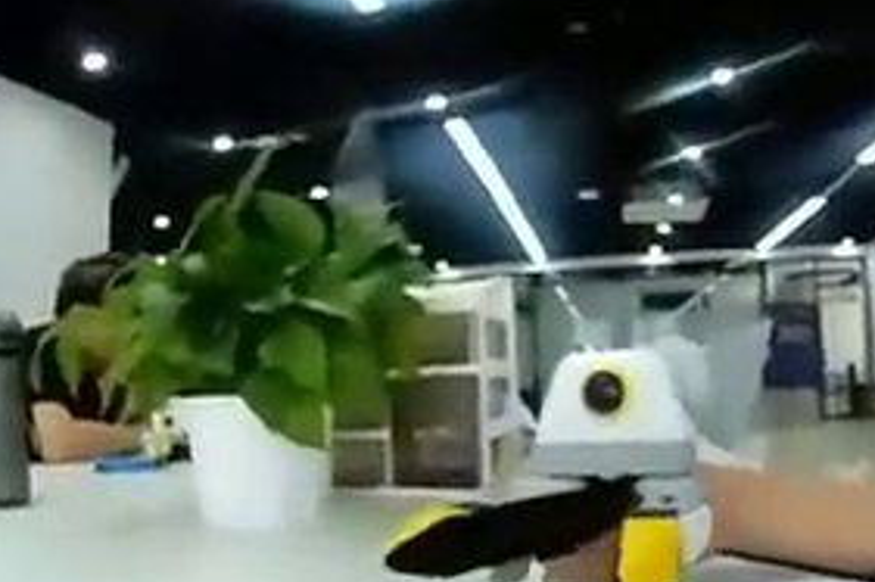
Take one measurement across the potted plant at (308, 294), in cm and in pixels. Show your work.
Physical size ≈ 29.3 cm
Opposite edges: (182, 421), (389, 214)
Size in the image = √((389 − 182)² + (421 − 214)²) = 293 px
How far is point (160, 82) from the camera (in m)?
3.869
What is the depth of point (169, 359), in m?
0.583
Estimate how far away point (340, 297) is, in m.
0.559
